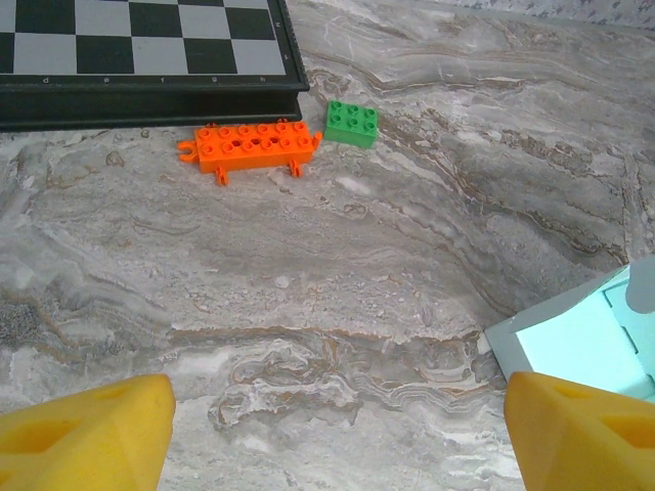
Q: i want the orange brick located at (257,146) where the checkerboard located at (144,42) is. how far left/right, up/down and forward/back in camera terms? No need to be exact.
A: Left by 90 mm, up by 83 mm and back by 14 mm
Q: Which way — left or right — should the gripper slide to avoid the green brick located at (350,122)?
A: Left
Q: The checkerboard located at (144,42) doesn't move. Which direction in the frame, up or down, does the green brick located at (350,122) have to travel to reach it?
A: Up
